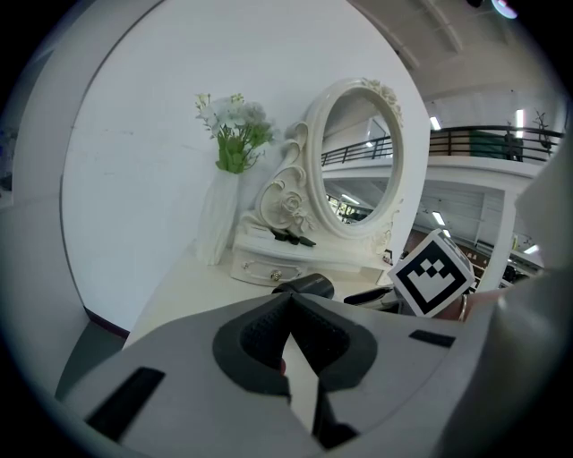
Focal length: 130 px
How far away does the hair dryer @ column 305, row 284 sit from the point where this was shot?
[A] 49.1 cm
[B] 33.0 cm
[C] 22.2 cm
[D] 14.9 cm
C
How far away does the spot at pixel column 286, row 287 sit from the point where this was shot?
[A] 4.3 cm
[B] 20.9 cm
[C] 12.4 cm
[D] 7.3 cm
B
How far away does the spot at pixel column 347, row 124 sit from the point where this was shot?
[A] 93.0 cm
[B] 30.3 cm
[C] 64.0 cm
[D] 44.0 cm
D
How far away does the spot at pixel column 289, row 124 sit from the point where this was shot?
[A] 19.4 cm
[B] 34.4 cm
B
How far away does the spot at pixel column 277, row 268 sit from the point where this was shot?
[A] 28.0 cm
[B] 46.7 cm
A
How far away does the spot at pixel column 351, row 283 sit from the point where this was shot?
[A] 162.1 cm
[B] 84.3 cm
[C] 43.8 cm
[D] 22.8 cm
C
